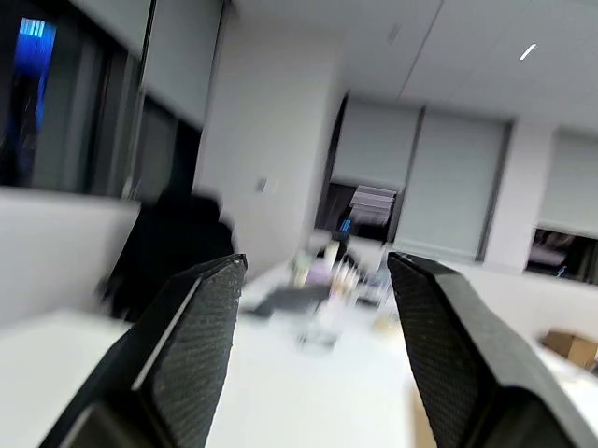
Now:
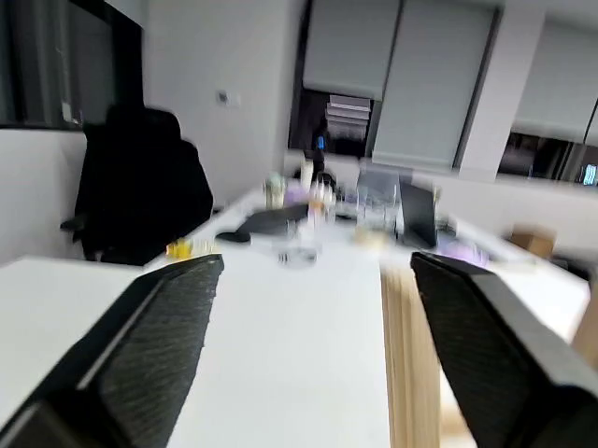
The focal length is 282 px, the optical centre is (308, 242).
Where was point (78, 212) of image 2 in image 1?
[116, 274]
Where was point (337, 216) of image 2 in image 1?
[358, 299]
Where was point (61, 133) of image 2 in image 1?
[117, 206]
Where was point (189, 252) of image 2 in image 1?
hidden
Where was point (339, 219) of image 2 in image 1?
[360, 304]
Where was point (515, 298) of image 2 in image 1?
on the gripper
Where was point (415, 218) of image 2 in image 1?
hidden
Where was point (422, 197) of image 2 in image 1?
hidden
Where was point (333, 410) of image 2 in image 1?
out of view
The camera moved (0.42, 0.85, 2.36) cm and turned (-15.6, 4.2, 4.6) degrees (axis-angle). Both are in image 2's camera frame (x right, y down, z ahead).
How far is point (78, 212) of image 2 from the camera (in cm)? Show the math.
In image 1: (116, 274)
Lens distortion: small
Without the rotation = (116, 274) rotated by (15.6, -4.2, -4.6) degrees = (85, 214)
Shift in x = 85 - 78 = 7 px, too small to triangulate
Depth by eye ≈ 127.6 cm
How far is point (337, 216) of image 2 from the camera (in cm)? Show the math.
In image 1: (358, 299)
Lens distortion: small
Without the rotation = (358, 299) rotated by (15.6, -4.2, -4.6) degrees = (337, 218)
Shift in y = 218 - 216 = 2 px, too small to triangulate
Depth by eye ≈ 123.4 cm
